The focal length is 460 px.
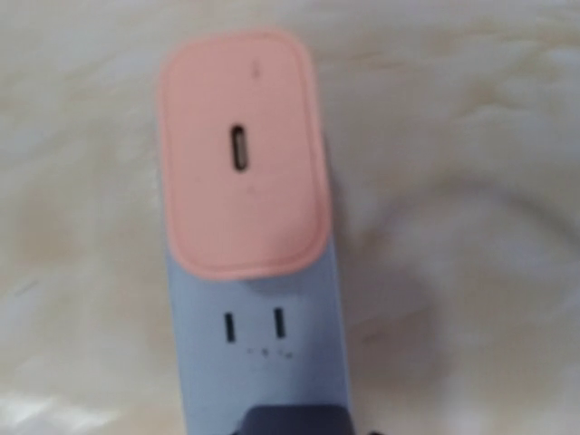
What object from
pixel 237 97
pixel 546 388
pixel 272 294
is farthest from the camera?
pixel 546 388

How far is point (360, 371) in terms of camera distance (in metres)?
0.14

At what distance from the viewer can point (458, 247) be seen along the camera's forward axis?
14.6 centimetres

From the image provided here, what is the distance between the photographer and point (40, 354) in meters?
0.14

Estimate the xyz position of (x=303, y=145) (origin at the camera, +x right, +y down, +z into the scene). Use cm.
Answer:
(0.3, -1.4, 9.0)

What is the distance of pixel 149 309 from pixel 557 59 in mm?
171

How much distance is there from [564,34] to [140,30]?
0.16m

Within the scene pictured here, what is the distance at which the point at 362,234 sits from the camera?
0.478 feet

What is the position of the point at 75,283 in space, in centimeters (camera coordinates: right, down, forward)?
(-6.9, 2.1, 14.2)

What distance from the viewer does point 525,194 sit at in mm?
148

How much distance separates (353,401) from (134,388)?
0.231 ft

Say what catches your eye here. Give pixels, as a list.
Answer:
- pink plug [240,149]

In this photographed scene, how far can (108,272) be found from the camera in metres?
0.14

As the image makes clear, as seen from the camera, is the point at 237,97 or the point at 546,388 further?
the point at 546,388

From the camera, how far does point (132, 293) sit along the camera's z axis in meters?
0.14

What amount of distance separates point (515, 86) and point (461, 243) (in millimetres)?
61

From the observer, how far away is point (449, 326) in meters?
0.14
